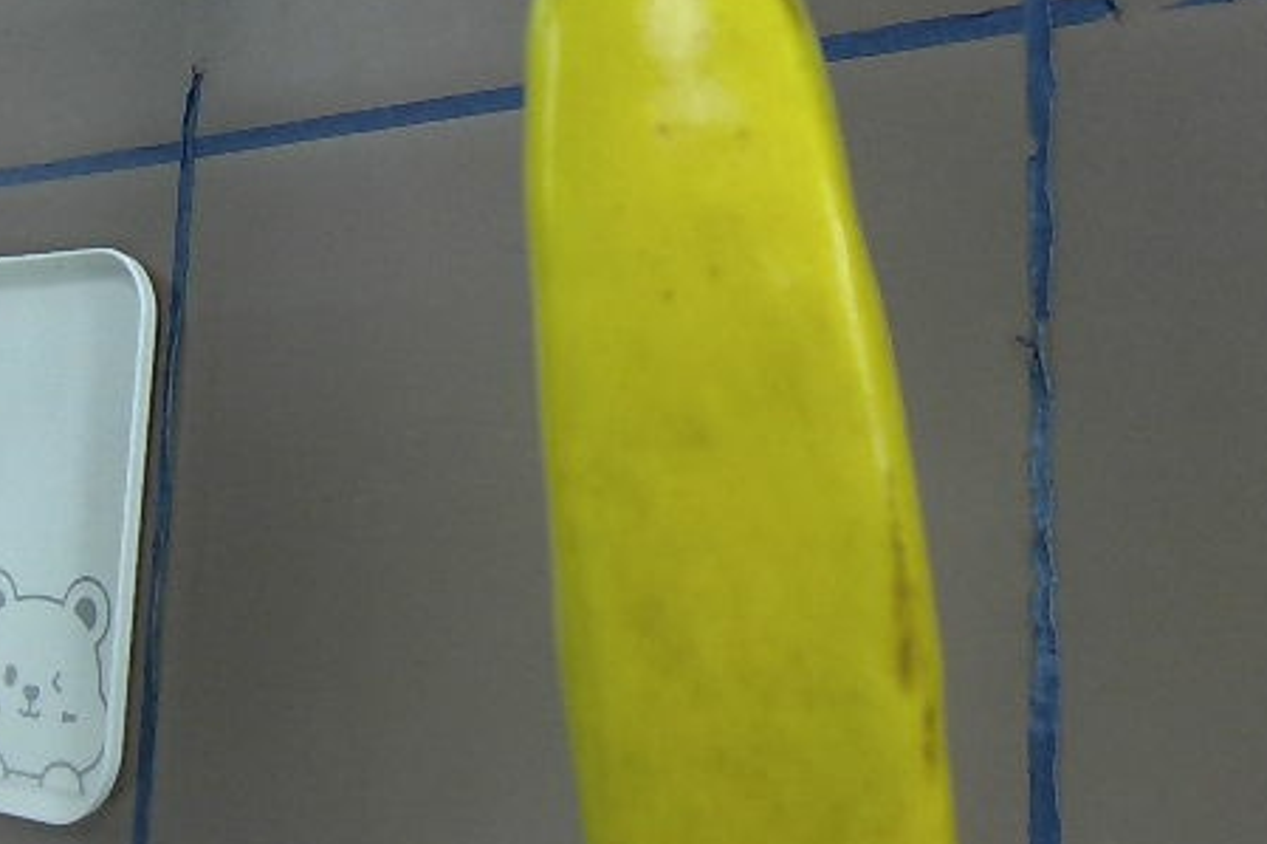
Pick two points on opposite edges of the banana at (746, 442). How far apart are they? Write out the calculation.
Actual span ≈ 3.6 cm
Edges: (546, 459), (903, 430)
Span in pixels = sqrt((903 - 546)^2 + (459 - 430)^2) = 358 px
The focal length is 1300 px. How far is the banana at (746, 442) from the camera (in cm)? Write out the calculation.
Depth = focal length * actual span / span in pixels = 1300 * 3.6 / 358 = 13.1 cm
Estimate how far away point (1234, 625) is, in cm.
39.0
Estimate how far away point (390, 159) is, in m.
0.56
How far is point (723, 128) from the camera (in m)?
0.13
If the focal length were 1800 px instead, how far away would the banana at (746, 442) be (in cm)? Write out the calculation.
Depth = focal length * actual span / span in pixels = 1800 * 3.6 / 358 = 18.1 cm
